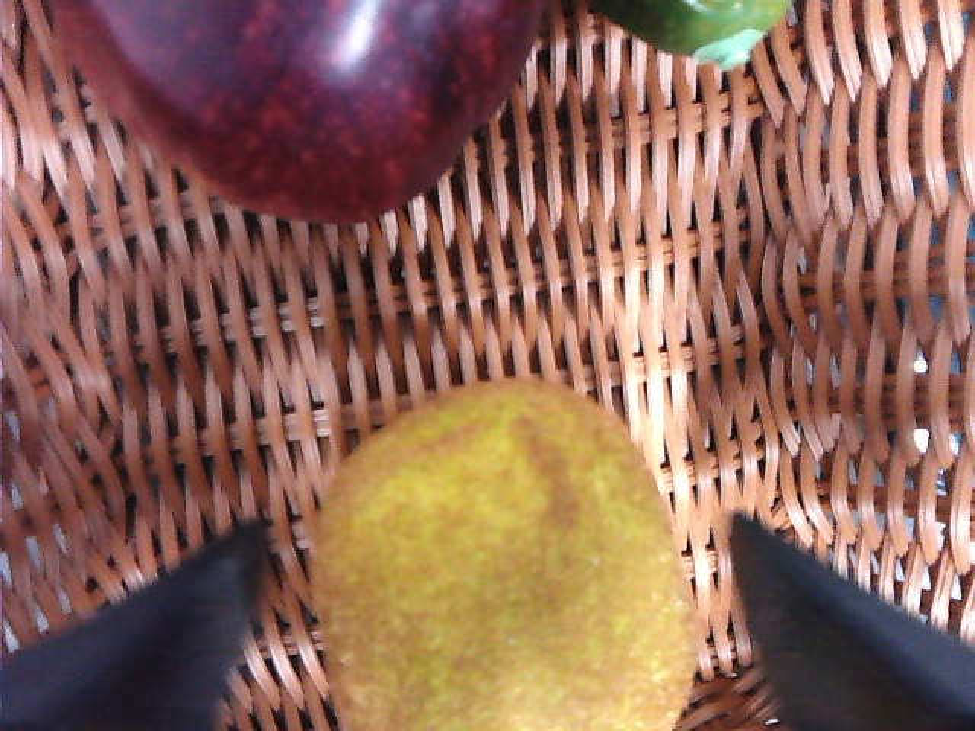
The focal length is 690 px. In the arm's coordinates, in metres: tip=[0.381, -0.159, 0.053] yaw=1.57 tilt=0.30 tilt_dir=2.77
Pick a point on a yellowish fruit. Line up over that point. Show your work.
Yellowish fruit: pixel (503, 565)
Spot straight below the gripper: (504, 532)
Error right in the picture ≈ -0.004 m
Error up in the picture ≈ 0.006 m (as if seen from straight overhead; perspective puts the point's pixel below the landing spot)
Picture right, in the arm's axes = (cos(yaw), sin(yaw)) = (cos(1.57), sin(1.57)) = (0.001, 1.000)
Picture up, in the arm's axes = (-sin(yaw), cos(yaw)) = (-1.000, 0.001)
Move = error right * picture right + error up * picture up = -0.004 * (0.001, 1.000) + 0.006 * (-1.000, 0.001) = (-0.006, -0.004) m
Goal = tip + move = (0.381, -0.159) + (-0.006, -0.004) = (0.375, -0.163) m
Distance to move = sqrt((-0.006)^2 + (-0.004)^2) = 0.007 m
Already lined up (within 0.02 m)? 0.007 < 0.02, so yes
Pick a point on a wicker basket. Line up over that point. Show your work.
Wicker basket: pixel (686, 305)
Spot straight below the gripper: (504, 532)
Error right in the picture ≈ 0.038 m
Error up in the picture ≈ 0.041 m
Picture right, in the arm's axes = (cos(yaw), sin(yaw)) = (cos(1.57), sin(1.57)) = (0.001, 1.000)
Picture up, in the arm's axes = (-sin(yaw), cos(yaw)) = (-1.000, 0.001)
Move = error right * picture right + error up * picture up = 0.038 * (0.001, 1.000) + 0.041 * (-1.000, 0.001) = (-0.041, 0.038) m
Goal = tip + move = (0.381, -0.159) + (-0.041, 0.038) = (0.340, -0.121) m
Distance to move = sqrt((-0.041)^2 + 0.038^2) = 0.056 m
Already lined up (within 0.02 m)? 0.056 >= 0.02, so no
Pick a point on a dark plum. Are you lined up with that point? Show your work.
Dark plum: pixel (306, 92)
Spot straight below the gripper: (504, 532)
Error right in the picture ≈ -0.026 m
Error up in the picture ≈ 0.064 m
Picture right, in the arm's axes = (cos(yaw), sin(yaw)) = (cos(1.57), sin(1.57)) = (0.001, 1.000)
Picture up, in the arm's axes = (-sin(yaw), cos(yaw)) = (-1.000, 0.001)
Move = error right * picture right + error up * picture up = -0.026 * (0.001, 1.000) + 0.064 * (-1.000, 0.001) = (-0.064, -0.026) m
Goal = tip + move = (0.381, -0.159) + (-0.064, -0.026) = (0.317, -0.185) m
Distance to move = sqrt((-0.064)^2 + (-0.026)^2) = 0.069 m
Lined up (within 0.02 m)? 0.069 >= 0.02, so no
